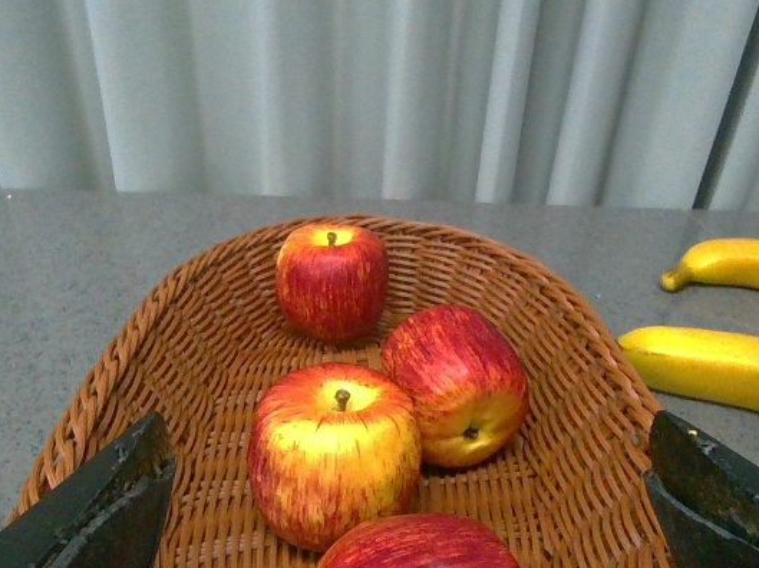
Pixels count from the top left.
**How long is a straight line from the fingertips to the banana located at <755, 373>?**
Around 0.315 meters to the banana located at <755, 373>.

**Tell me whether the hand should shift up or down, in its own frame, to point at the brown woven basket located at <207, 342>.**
Move the gripper down.

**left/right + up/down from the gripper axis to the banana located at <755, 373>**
Move the gripper 0.223 meters right and 0.129 meters down.

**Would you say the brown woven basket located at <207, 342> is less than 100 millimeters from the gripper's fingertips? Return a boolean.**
false

